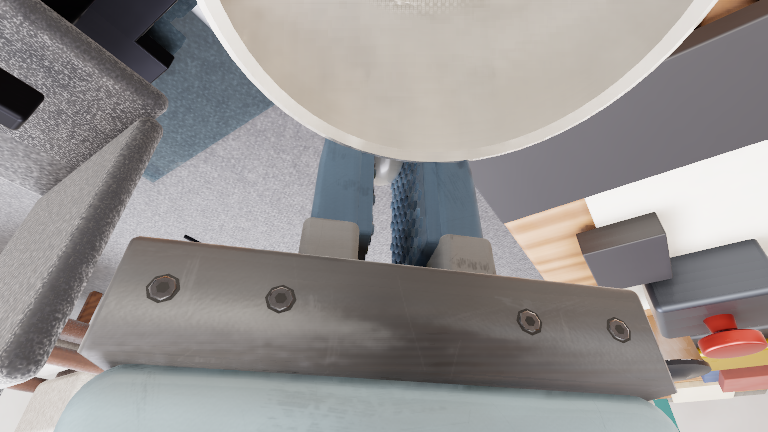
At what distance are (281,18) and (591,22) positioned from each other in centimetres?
7.2

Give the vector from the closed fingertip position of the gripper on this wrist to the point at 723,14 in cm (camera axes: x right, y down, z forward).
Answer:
(24.7, -12.1, 15.4)

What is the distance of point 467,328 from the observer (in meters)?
0.066

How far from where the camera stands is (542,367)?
6.4 centimetres

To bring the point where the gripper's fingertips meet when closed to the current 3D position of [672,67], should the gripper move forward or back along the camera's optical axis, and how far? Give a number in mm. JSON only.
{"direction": "forward", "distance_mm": 160}

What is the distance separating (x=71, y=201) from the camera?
68.8 centimetres

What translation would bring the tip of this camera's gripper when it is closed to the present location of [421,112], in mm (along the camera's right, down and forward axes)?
(10, -1, -25)

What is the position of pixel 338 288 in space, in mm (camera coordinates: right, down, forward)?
(-8, 12, 65)

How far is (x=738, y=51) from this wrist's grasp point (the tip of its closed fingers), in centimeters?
30.8

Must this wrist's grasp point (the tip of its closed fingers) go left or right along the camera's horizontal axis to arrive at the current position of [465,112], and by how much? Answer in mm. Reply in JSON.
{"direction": "right", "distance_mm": 21}

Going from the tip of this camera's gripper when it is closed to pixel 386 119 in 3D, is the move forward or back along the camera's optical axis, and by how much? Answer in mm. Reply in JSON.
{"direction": "back", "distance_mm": 29}

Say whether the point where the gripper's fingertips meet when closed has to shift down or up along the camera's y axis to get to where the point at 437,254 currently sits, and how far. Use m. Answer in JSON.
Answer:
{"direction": "down", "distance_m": 0.035}

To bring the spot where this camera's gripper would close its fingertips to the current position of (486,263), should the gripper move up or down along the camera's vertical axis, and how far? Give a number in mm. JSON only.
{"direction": "down", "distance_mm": 36}

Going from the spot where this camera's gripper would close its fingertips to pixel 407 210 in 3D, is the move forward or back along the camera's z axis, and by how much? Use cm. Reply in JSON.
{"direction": "back", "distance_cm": 2.3}

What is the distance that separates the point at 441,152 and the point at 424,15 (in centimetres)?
6.5

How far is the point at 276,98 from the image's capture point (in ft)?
0.268

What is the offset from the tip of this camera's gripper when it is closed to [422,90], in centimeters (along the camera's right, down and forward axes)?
(1.0, -0.9, -2.0)

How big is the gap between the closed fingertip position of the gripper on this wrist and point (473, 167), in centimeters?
26.5

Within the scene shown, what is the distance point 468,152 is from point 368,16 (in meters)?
0.062

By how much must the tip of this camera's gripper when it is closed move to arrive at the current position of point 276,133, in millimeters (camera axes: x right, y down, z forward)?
(-384, -268, 1253)
